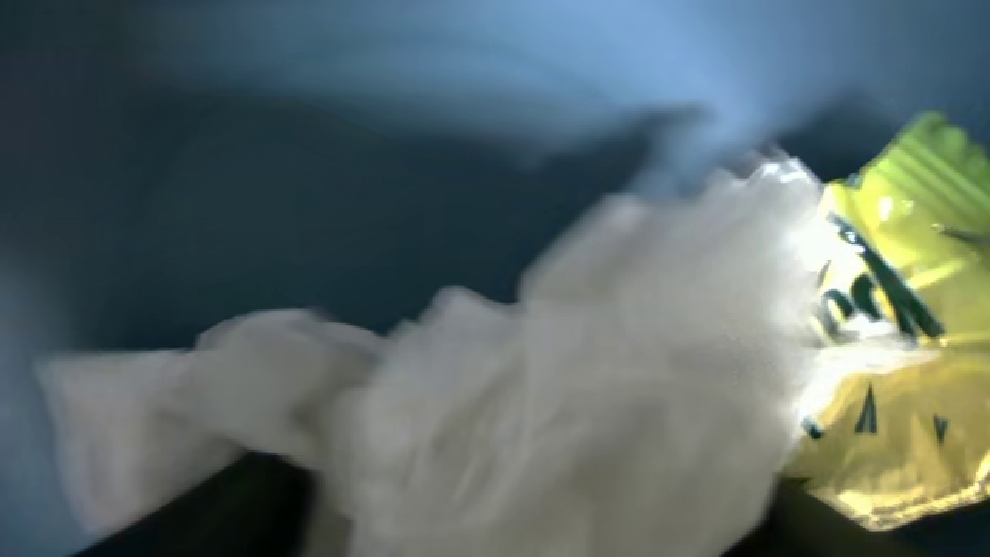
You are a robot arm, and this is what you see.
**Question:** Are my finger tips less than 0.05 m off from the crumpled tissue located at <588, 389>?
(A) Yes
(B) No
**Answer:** A

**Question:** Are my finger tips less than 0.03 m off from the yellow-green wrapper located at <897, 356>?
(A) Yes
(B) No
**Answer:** B

